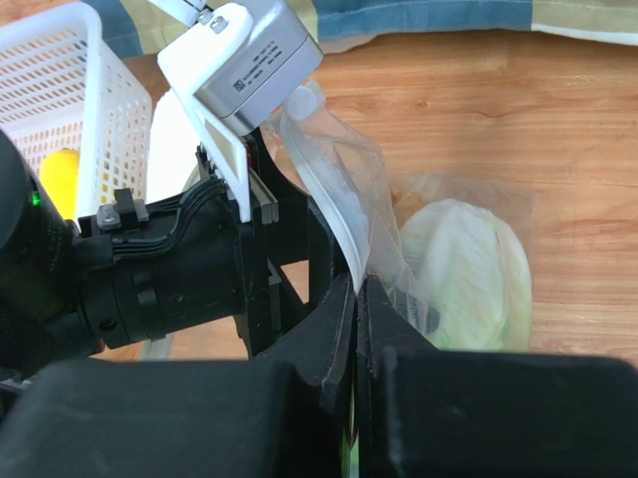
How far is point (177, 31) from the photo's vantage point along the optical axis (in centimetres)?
41.0

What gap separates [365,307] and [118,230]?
0.380 feet

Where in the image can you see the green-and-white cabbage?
(466, 271)

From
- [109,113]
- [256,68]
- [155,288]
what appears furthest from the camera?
[109,113]

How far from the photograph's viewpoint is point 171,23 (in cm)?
40.7

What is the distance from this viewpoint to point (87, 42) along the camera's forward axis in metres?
0.423

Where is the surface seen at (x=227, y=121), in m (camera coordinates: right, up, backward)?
(-0.031, 0.041, -0.151)

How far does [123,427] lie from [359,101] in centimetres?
37.9

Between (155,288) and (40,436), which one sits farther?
(155,288)

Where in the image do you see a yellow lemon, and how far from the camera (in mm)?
(59, 170), 435 mm

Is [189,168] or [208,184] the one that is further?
[189,168]

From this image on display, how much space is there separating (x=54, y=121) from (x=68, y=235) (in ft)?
1.542

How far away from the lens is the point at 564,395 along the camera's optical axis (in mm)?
31

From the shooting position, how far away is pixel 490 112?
332 mm

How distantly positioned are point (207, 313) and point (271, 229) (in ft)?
0.146

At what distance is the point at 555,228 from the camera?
0.298m

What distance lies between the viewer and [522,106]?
0.322 meters

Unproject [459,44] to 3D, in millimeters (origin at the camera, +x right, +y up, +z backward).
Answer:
(119, 165, -351)

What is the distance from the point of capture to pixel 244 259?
170 millimetres
